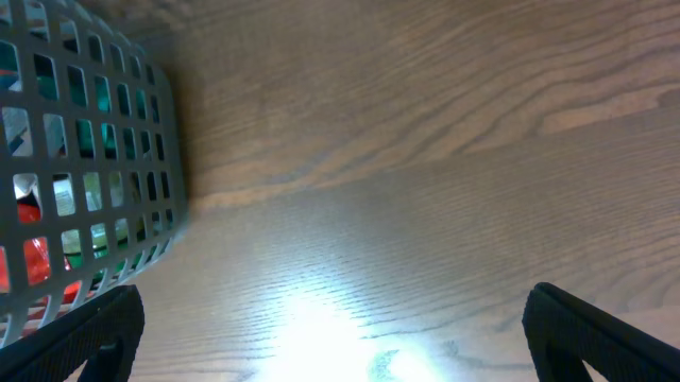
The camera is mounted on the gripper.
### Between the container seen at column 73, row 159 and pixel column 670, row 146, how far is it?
47.3 cm

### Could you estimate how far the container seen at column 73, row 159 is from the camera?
21.8 cm

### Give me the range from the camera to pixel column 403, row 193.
34.2 cm

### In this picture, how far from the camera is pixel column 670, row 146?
30.4 cm

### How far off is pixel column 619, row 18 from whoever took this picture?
30.3 cm

